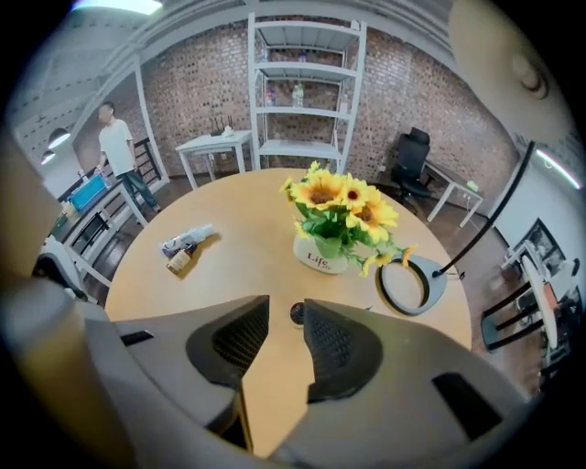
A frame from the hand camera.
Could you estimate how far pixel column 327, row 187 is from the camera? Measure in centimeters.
20.2 cm.
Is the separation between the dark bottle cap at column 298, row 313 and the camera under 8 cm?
No.
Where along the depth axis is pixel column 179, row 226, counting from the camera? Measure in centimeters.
34.8 cm.
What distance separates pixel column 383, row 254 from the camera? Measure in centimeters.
19.9 cm.
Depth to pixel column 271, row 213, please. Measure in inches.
15.5 in.
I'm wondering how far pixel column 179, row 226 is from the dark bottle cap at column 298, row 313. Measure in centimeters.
40.3 cm.
